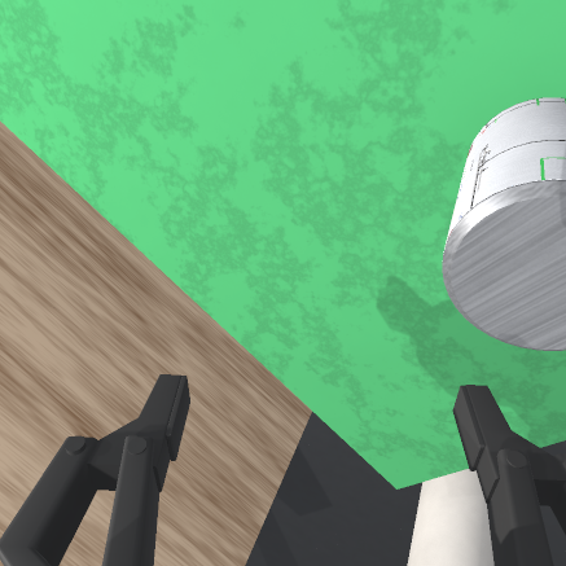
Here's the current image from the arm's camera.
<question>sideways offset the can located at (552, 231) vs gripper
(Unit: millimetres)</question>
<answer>Right: 79 millimetres</answer>
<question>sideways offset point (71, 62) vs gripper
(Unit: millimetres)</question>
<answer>Left: 165 millimetres</answer>
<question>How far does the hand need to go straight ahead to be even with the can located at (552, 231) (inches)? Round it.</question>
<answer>2 inches</answer>
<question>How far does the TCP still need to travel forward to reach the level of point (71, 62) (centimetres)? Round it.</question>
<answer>25 centimetres</answer>
